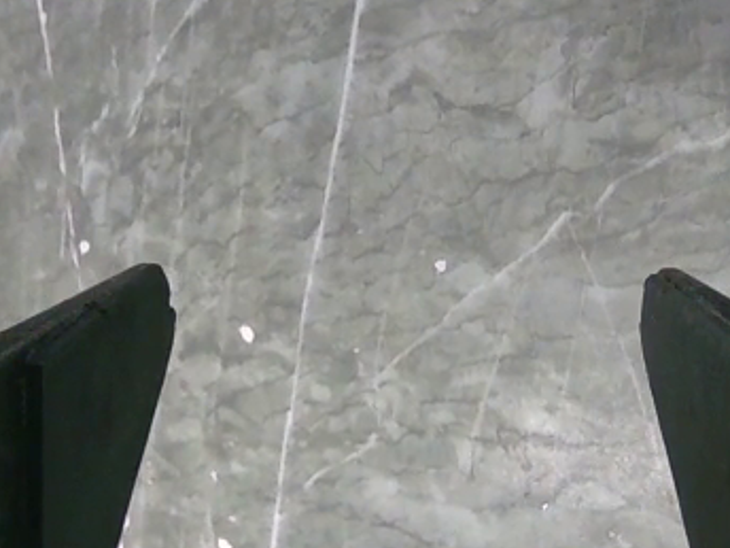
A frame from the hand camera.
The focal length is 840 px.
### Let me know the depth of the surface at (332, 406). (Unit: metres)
0.289 m

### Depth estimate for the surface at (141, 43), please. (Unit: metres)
0.324 m

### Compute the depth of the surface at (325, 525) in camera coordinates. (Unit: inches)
12.0 in

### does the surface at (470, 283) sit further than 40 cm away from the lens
nope

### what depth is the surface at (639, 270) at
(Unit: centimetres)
20.1 cm

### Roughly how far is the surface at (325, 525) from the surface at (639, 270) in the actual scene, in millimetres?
158 mm

